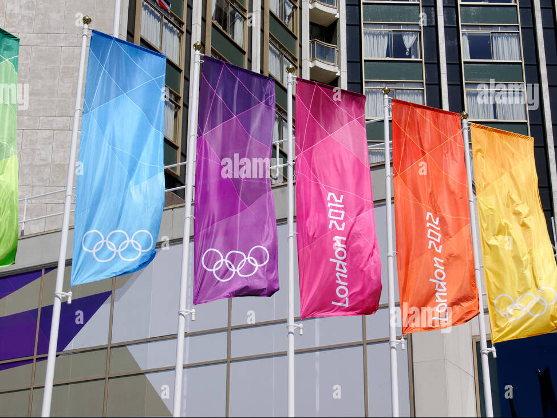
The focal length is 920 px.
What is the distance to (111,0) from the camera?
32243mm

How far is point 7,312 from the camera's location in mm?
24296

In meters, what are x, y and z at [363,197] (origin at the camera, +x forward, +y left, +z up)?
(18.09, -1.66, 0.22)

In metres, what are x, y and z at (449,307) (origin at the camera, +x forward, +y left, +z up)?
(17.68, -3.26, -1.87)

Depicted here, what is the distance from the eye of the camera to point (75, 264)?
54.1ft

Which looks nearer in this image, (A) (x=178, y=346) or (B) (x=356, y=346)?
(A) (x=178, y=346)

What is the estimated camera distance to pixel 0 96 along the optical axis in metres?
18.0

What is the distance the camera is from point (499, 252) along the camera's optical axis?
18.4 meters

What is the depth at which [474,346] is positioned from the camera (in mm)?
21704

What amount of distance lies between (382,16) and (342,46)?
3560 mm

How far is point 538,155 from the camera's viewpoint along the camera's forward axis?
48253mm

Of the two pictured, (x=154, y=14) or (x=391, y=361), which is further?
(x=154, y=14)

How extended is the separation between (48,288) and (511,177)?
12.3m

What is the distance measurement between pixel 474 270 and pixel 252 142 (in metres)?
5.04

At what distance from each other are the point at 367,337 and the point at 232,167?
18.0 ft

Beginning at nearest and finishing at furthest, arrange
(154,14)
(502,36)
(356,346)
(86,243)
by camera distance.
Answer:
(86,243) < (356,346) < (154,14) < (502,36)

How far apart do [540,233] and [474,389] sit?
4321 mm

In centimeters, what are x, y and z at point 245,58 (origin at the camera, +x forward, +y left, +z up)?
(3830, 139, 627)

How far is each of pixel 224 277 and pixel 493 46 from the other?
38.5 m

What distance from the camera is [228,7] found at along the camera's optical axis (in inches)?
1513

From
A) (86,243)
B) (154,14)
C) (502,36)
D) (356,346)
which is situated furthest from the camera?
(502,36)

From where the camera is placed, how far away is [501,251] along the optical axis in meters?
18.4

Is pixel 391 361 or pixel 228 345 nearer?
pixel 391 361
